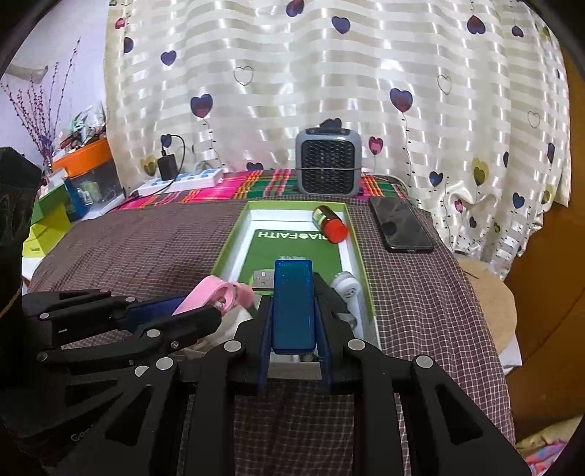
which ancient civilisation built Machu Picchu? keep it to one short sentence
Machu Picchu was built by the Inca, though in the 15th century rather than in ancient times.
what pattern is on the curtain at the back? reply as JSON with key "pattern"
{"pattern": "hearts"}
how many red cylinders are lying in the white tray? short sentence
There is one red cylinder in the tray.
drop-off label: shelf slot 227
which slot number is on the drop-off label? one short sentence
The drop-off label says slot 227.
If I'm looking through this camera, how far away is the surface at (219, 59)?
~371 mm
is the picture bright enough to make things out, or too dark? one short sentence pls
It's bright enough to make things out clearly.
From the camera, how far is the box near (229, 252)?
~248 mm
